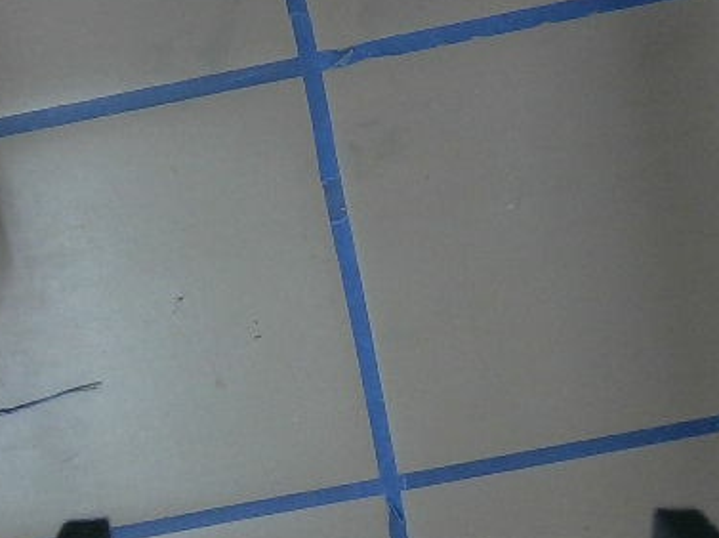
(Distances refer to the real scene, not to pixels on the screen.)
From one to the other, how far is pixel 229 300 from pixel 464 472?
0.164m

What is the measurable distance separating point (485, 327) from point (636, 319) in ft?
0.268

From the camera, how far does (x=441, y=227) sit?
47.7 cm

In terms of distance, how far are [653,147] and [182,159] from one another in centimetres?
24.7

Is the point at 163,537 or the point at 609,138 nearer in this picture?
the point at 609,138

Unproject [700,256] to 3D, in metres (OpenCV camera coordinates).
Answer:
(0.183, -0.007, 0.487)

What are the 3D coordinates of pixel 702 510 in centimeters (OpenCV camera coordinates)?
(19.4, 13.7, 52.4)

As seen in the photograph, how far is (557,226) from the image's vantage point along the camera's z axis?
47.9 centimetres

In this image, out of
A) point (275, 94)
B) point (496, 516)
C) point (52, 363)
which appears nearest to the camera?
point (275, 94)

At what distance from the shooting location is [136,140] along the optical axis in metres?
0.457

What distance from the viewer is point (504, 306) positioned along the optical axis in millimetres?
489

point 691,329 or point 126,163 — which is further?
point 691,329

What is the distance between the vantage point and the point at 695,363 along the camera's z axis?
1.647 ft

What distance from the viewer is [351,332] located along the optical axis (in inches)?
19.24

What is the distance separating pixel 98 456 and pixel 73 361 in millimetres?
58

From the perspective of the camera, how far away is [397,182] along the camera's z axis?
46.9cm

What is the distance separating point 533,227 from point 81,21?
0.852 feet

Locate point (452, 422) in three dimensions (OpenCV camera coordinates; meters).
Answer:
(0.052, 0.085, 0.504)

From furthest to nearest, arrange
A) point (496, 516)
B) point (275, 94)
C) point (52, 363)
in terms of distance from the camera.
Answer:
point (496, 516) > point (52, 363) > point (275, 94)

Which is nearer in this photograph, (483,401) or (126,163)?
(126,163)

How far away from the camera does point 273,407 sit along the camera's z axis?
1.632ft

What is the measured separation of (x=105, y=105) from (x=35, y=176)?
0.054 meters

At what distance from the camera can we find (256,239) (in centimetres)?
47.3
